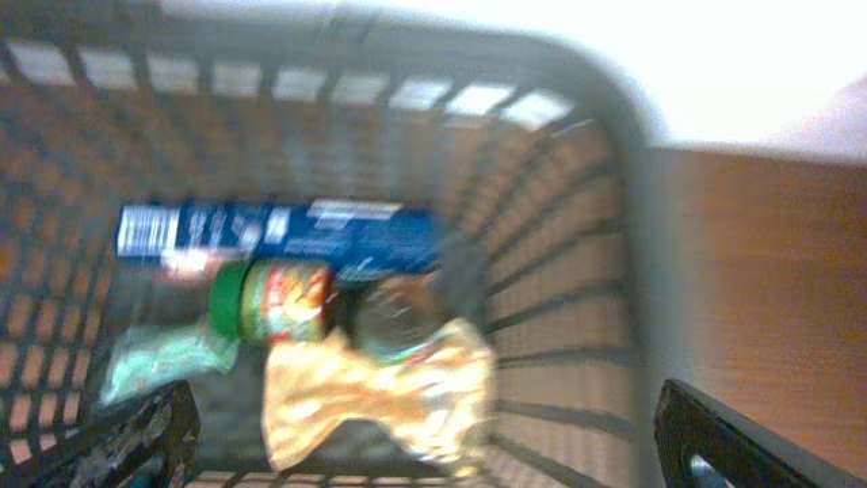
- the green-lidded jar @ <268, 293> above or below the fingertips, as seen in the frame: above
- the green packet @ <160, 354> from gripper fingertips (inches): 13.6
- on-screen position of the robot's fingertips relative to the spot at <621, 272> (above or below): below
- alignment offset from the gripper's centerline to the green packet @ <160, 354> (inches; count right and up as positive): [-8.7, -6.3]
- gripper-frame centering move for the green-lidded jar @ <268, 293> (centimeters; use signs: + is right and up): [-12.6, -10.6]
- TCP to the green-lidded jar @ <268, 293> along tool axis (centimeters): 22.1
